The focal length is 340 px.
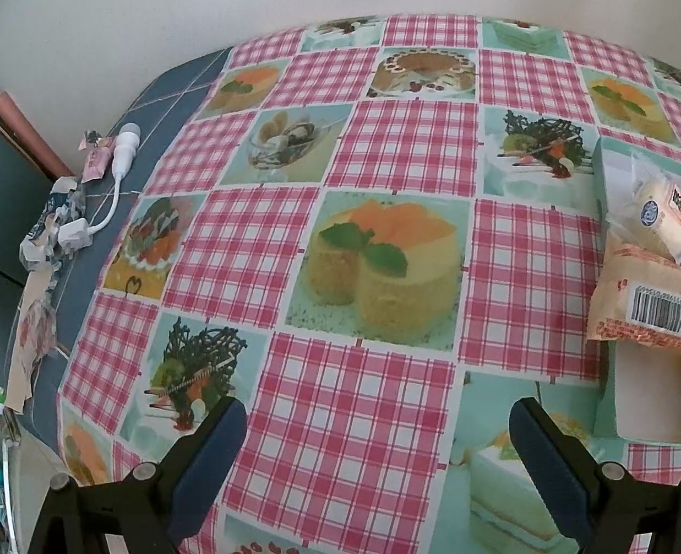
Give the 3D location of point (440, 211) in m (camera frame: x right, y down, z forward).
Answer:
(0.071, -0.048, 0.234)

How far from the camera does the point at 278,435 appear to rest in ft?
0.63

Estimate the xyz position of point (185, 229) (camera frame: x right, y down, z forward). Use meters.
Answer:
(-0.150, -0.048, 0.301)

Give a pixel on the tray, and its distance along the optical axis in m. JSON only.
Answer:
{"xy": [606, 176], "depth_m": 0.177}

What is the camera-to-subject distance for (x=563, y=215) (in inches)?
8.16

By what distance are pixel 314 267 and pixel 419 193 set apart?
9.6 centimetres

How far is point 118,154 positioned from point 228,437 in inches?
18.89

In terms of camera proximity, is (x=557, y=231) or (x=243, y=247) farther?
(x=243, y=247)

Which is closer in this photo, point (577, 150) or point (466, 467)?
point (466, 467)

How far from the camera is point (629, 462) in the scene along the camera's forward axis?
4.80 inches

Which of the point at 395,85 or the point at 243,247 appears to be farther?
the point at 395,85

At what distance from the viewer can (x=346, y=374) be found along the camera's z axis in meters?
0.20

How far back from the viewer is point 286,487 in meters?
0.17

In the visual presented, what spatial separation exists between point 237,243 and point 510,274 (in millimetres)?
210

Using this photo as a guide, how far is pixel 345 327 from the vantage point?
21.4 cm

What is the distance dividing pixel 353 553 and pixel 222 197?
1.000 feet

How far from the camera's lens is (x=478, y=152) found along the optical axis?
0.25 meters

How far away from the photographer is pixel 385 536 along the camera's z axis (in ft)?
0.47

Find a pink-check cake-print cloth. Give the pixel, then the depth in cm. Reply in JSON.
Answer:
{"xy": [366, 160], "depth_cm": 27.6}
